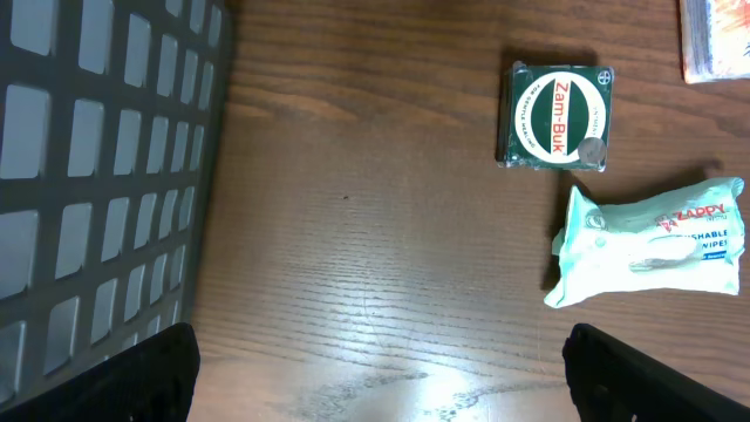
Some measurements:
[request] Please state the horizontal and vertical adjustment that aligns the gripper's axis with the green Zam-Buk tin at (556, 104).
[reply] 4.3in right; 1.1in up
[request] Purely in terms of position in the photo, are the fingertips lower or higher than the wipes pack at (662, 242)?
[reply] lower
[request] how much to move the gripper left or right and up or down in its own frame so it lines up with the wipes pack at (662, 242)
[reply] 6.7in right; 1.7in down
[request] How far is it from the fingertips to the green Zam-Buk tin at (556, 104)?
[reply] 7.9in
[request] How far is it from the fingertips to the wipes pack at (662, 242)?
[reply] 8.5in
